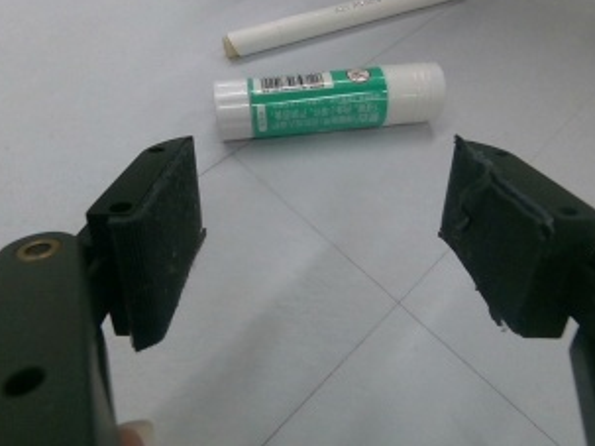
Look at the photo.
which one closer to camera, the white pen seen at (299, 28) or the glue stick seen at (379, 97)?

The nearer one is the glue stick.

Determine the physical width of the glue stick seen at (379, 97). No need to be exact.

Around 2 cm across.

